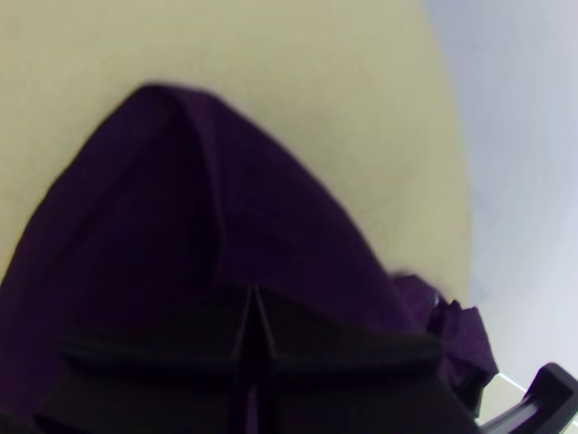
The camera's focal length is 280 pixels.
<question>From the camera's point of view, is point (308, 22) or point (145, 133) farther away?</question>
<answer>Point (308, 22)</answer>
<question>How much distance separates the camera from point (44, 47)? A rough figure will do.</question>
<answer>Roughly 70 mm</answer>
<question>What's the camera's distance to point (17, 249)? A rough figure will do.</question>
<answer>Roughly 84 mm</answer>
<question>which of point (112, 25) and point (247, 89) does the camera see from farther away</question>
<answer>Point (247, 89)</answer>
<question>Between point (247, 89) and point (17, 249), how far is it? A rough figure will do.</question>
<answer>Roughly 146 mm</answer>
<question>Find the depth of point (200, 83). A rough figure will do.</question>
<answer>Roughly 120 mm</answer>
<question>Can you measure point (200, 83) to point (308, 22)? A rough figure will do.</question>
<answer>Roughly 84 mm</answer>
